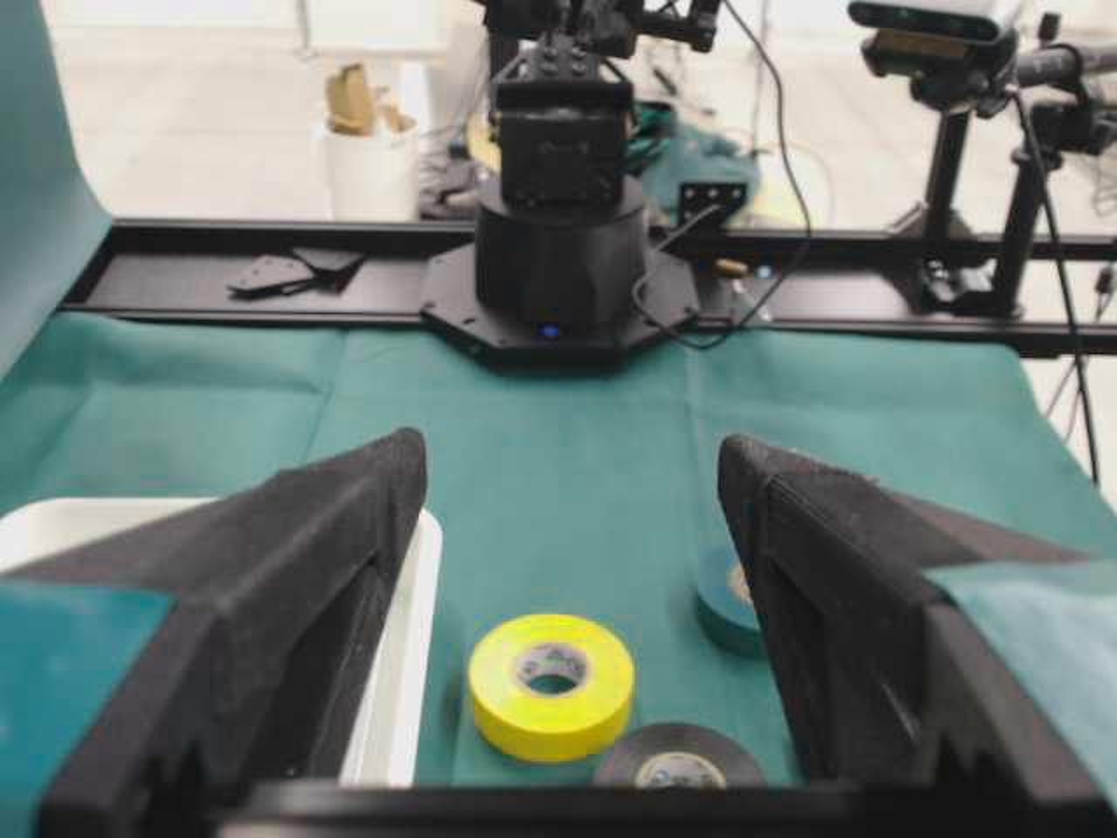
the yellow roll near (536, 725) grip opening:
7.3 centimetres
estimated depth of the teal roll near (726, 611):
54.5 centimetres
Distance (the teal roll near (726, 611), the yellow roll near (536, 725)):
12.1 centimetres
